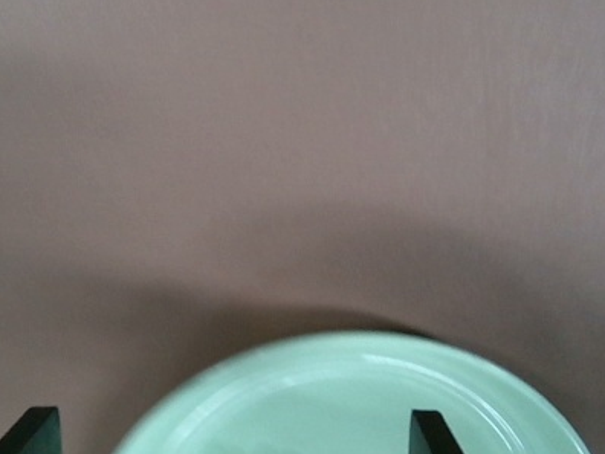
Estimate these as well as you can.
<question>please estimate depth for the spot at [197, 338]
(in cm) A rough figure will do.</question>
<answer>22 cm</answer>
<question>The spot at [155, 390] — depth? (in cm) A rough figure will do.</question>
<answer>23 cm</answer>
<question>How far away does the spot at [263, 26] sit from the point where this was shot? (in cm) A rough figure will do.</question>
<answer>20 cm</answer>
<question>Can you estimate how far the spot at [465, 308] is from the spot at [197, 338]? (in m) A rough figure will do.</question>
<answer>0.10 m</answer>
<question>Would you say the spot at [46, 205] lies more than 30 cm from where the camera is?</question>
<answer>nope</answer>
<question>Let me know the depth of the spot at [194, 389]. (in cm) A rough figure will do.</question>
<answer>20 cm</answer>
